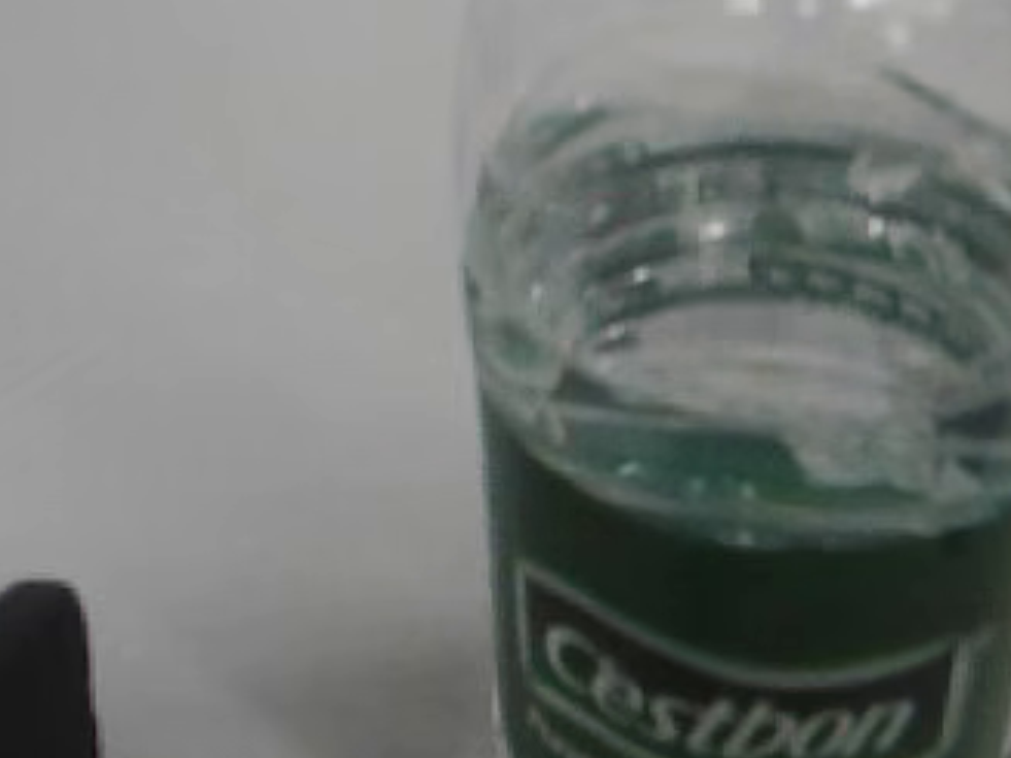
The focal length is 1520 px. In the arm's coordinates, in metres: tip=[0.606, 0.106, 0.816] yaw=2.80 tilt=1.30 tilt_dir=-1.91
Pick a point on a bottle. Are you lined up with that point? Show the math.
Bottle: at (789, 570)
Spot straight below the gripper: below the picture
Error right in the picture: about 0.015 m
Error up in the picture: about 0.011 m
Picture right, in the arm's axes = (cos(yaw), sin(yaw)) = (cos(2.80), sin(2.80)) = (-0.942, 0.335)
Picture up, in the arm's axes = (-sin(yaw), cos(yaw)) = (-0.335, -0.942)
Move = error right * picture right + error up * picture up = 0.015 * (-0.942, 0.335) + 0.011 * (-0.335, -0.942) = (-0.018, -0.005) m
New position = tip + move = (0.606, 0.106) + (-0.018, -0.005) = (0.588, 0.101) m
Length of the move = sqrt((-0.018)^2 + (-0.005)^2) = 0.019 m
Lined up (within 0.02 m)? 0.019 < 0.02, so yes
